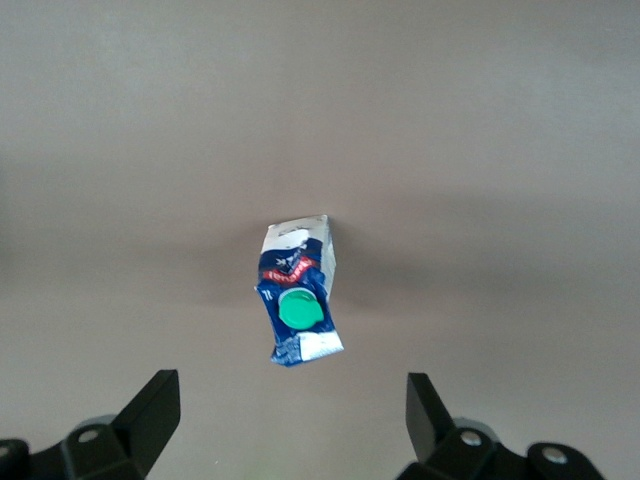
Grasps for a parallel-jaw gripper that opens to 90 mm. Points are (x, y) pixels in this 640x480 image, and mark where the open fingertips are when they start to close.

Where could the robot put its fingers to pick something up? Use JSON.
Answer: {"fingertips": [[263, 316], [342, 288]]}

